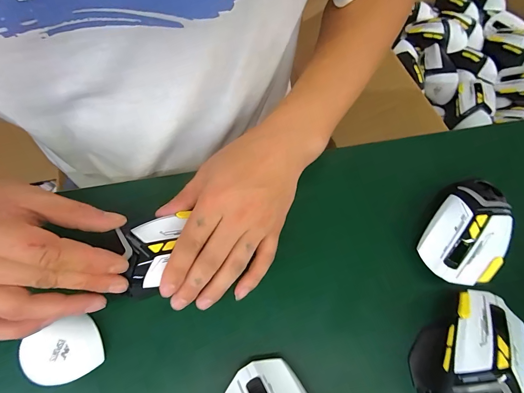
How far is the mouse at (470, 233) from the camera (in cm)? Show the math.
Opposite edges: (495, 187), (443, 281)
Actual size ≈ 10.0 cm
Size in the image = √((495 - 443)² + (281 - 187)²) = 107 px
Focal length ≈ 280 px
Distance = focal length × actual size / size in the image = 280 × 10.0 / 107 = 26.2 cm
